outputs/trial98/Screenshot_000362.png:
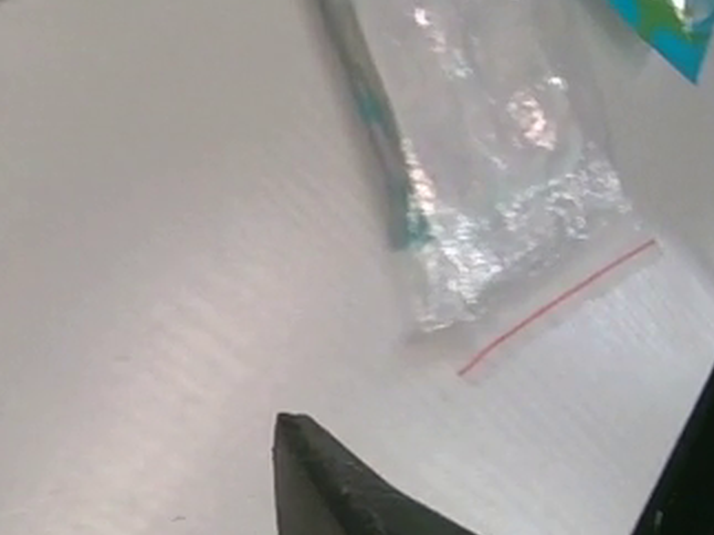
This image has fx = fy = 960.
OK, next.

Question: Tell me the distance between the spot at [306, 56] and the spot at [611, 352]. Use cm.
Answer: 14.8 cm

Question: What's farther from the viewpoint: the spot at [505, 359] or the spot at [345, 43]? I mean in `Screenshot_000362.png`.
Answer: the spot at [505, 359]

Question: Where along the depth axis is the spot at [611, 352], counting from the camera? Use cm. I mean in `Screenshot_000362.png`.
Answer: 33.3 cm

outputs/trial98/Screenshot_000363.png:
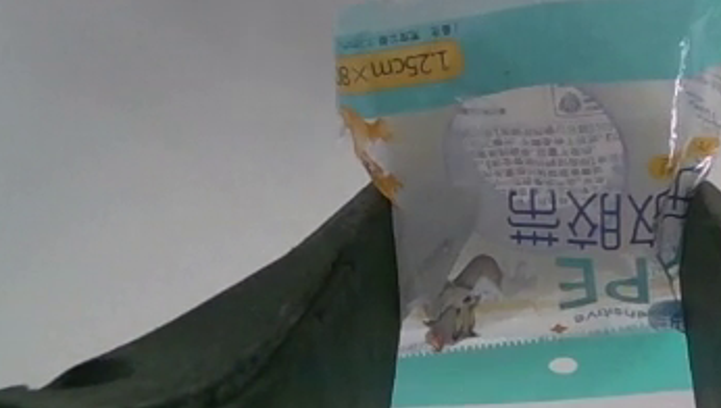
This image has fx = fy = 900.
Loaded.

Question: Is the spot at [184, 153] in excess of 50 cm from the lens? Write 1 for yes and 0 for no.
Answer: 0

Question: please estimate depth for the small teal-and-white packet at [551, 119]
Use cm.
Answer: 12.4 cm

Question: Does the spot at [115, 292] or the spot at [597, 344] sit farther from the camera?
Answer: the spot at [115, 292]

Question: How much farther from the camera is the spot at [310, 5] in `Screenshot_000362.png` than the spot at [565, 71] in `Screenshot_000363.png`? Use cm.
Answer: 13.2 cm

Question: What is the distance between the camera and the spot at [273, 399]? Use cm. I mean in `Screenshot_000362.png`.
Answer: 25.0 cm

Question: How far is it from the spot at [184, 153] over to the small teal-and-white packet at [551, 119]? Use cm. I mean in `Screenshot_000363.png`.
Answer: 15.5 cm

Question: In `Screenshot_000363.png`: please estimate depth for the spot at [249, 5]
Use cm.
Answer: 23.8 cm

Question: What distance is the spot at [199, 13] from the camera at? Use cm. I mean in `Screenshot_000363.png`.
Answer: 24.4 cm

